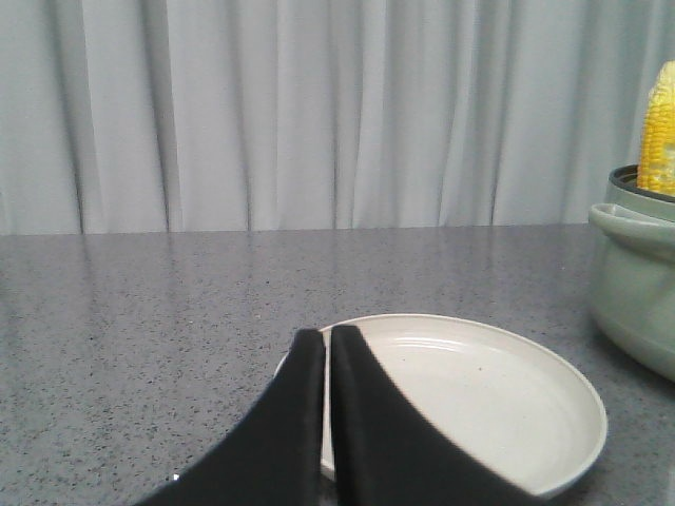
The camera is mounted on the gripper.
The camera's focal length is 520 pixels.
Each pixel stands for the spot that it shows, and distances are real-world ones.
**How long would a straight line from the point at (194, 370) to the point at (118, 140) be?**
44.8 centimetres

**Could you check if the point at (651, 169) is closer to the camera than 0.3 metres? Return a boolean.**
False

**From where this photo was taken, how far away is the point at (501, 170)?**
78.3 centimetres

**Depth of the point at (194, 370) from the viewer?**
40.0 centimetres

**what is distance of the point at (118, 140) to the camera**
73.4 centimetres

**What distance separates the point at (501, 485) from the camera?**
6.2 centimetres

